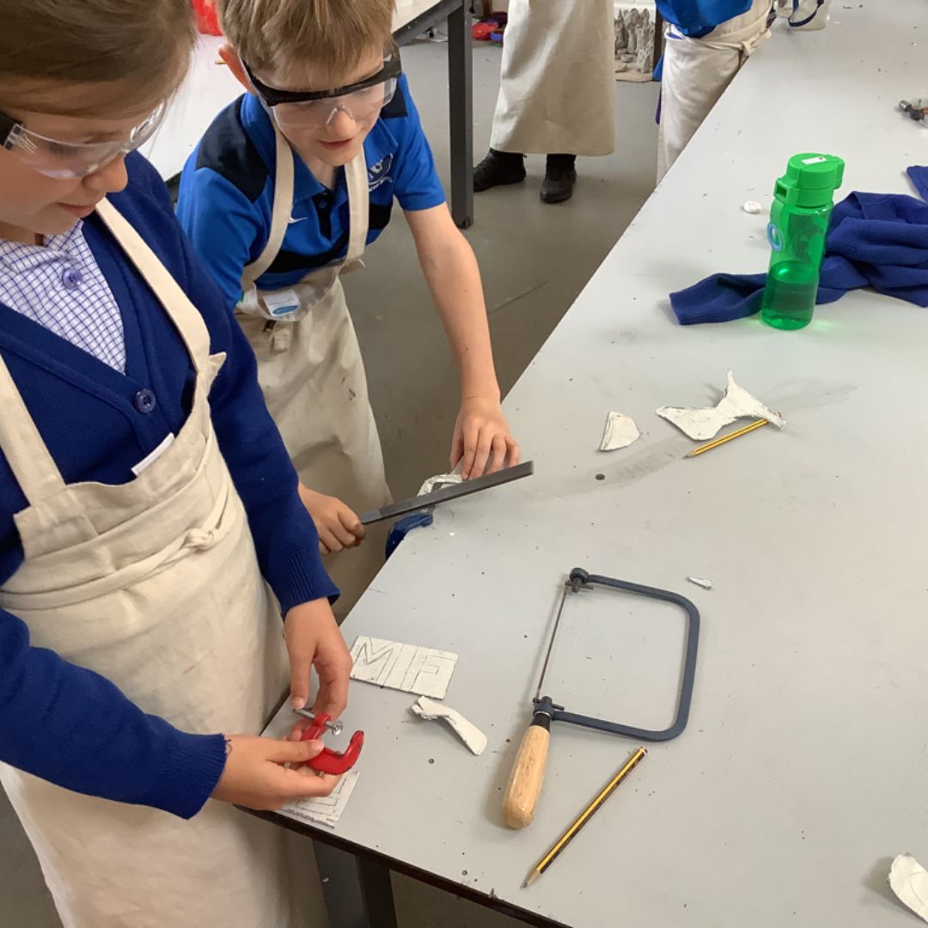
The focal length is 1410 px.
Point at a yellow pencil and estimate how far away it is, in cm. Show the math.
Location: (583, 819)
Edge pixels: (522, 888), (643, 748)
Apparent size = sqrt((643 - 522)**2 + (888 - 748)**2) = 185 px
True size ~ 16.4 cm
Depth = focal length * true size / apparent size = 1410 * 16.4 / 185 = 125.0 cm
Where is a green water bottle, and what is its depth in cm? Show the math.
Location: (799, 236)
Edge pixels: (782, 327), (814, 155)
Apparent size = sqrt((814 - 782)**2 + (327 - 155)**2) = 175 px
True size ~ 22.6 cm
Depth = focal length * true size / apparent size = 1410 * 22.6 / 175 = 182.1 cm
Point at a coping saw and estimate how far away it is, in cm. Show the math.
Location: (552, 711)
Edge pixels: (503, 818), (674, 593)
Apparent size = sqrt((674 - 503)**2 + (818 - 593)**2) = 283 px
True size ~ 26.2 cm
Depth = focal length * true size / apparent size = 1410 * 26.2 / 283 = 130.5 cm
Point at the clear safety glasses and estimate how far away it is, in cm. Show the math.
Location: (332, 100)
Edge pixels: (270, 108), (394, 86)
Apparent size = sqrt((394 - 270)**2 + (108 - 86)**2) = 126 px
True size ~ 13.6 cm
Depth = focal length * true size / apparent size = 1410 * 13.6 / 126 = 152.2 cm
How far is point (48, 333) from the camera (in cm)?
119.8
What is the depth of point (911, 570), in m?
1.47
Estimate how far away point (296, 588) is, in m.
1.46
